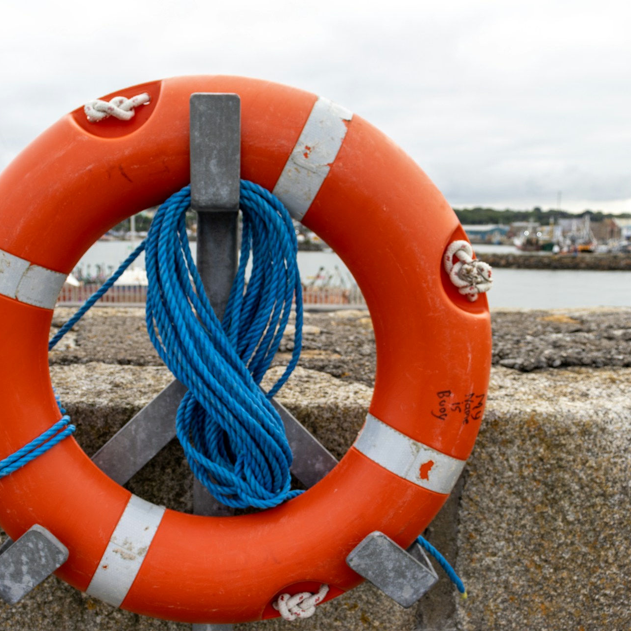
length (the white rope knot located at (115, 107)):
0.09 metres
the metal bracket foot located at (394, 568) breadth:
0.08 metres
lens-to-orange life buoy distance:
0.99 metres
